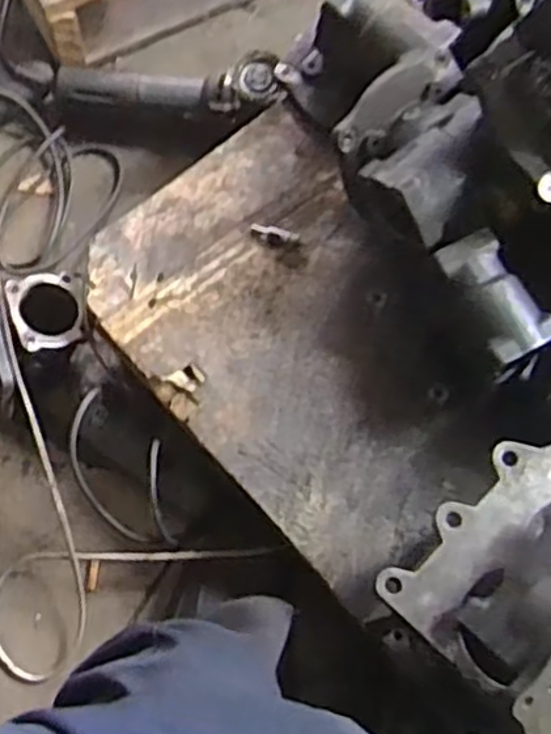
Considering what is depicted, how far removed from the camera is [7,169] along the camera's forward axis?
1.027 metres

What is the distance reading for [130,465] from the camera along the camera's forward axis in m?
0.893

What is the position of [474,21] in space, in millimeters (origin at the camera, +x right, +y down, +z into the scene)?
(194, -340, 884)

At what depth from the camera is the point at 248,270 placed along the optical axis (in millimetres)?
871

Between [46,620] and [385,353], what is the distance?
1.517ft

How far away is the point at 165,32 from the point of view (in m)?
1.124

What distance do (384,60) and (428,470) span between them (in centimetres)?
41.2

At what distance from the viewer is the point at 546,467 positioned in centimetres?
68.2

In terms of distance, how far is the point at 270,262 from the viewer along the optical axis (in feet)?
2.881

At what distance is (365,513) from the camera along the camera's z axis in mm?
802

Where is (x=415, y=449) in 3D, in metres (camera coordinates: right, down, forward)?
(0.137, 0.087, 0.827)

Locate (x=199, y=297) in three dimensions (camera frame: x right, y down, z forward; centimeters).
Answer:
(-8.1, -6.8, 85.1)

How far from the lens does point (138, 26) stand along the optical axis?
1.110 metres

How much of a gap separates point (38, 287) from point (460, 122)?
1.445 ft

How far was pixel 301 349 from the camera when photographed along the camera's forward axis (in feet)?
2.799
